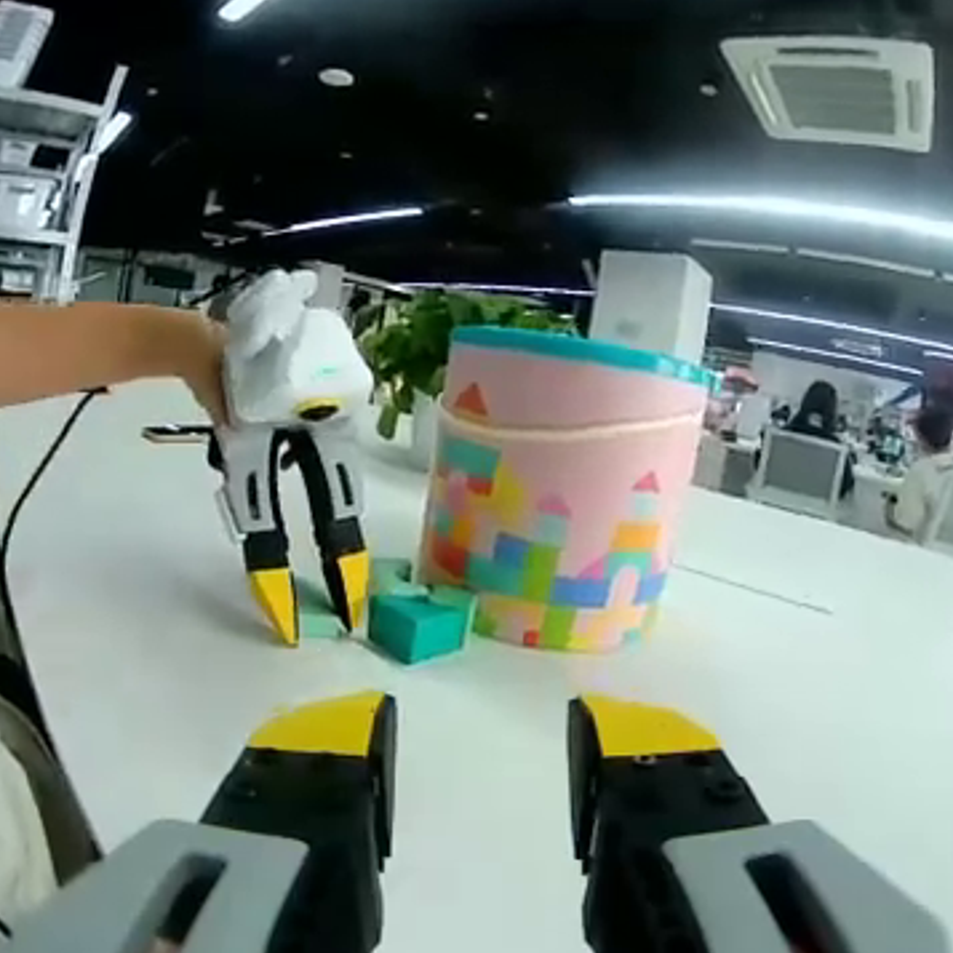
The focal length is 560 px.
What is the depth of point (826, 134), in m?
2.088
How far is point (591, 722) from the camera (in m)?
0.096
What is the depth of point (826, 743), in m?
0.245
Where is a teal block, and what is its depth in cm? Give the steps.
Position in the image: (420, 623)
Opposite edges: (369, 629), (468, 629)
Size in pixels = 468 - 369 = 99 px
True size ≈ 6.1 cm
Depth = focal length * true size / size in pixels = 560 * 6.1 / 99 = 34.5 cm
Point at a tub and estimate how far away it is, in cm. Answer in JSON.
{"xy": [567, 489], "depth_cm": 34.0}
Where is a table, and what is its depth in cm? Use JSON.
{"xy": [898, 703], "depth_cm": 28.1}
